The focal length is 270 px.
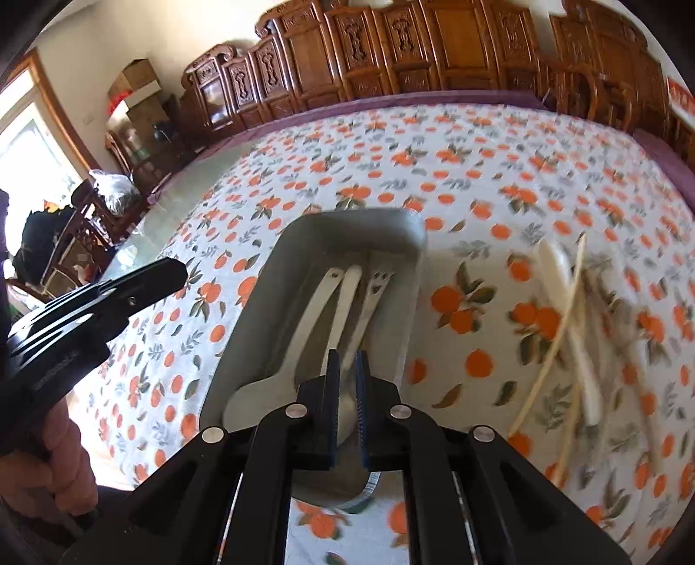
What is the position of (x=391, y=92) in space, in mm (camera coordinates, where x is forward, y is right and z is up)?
(946, 202, 903)

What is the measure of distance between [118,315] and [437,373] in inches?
7.68

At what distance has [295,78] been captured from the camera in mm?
1017

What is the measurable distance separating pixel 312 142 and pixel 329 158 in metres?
0.12

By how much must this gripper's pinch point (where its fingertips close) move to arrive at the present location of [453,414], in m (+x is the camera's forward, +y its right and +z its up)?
(0.025, 0.070, -0.044)

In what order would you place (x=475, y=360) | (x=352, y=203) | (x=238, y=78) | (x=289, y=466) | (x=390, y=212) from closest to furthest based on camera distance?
(x=289, y=466), (x=475, y=360), (x=390, y=212), (x=352, y=203), (x=238, y=78)

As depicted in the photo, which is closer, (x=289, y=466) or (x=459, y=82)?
(x=289, y=466)

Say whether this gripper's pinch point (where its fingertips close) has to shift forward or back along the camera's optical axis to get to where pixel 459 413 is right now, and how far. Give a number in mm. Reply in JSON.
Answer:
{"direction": "forward", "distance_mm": 24}

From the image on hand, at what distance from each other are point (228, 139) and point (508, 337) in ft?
5.59

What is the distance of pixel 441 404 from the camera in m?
0.16

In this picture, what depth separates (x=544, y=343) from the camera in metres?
0.16

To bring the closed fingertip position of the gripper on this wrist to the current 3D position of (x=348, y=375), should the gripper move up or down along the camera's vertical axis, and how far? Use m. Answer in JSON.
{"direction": "down", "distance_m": 0.023}

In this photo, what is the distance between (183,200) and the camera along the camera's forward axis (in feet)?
1.86

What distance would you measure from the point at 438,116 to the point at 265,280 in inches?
18.61

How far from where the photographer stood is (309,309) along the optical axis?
0.21 metres

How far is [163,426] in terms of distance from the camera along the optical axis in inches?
8.22

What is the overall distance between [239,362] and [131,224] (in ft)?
5.67

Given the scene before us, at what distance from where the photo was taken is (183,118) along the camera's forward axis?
1.35 metres

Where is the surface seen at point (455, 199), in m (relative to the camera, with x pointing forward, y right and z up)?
(0.269, 0.123, 0.105)

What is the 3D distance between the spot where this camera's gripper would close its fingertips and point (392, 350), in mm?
73

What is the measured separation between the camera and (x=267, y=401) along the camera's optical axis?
7.07 inches

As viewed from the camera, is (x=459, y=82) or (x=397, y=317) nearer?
(x=397, y=317)

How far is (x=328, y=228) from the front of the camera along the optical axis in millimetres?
240

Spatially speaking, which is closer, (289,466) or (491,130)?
(289,466)

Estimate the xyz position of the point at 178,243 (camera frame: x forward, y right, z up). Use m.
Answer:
(0.421, -0.311, 0.092)

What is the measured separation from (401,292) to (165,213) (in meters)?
0.67

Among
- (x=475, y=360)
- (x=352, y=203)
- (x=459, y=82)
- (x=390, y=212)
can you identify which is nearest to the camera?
(x=475, y=360)
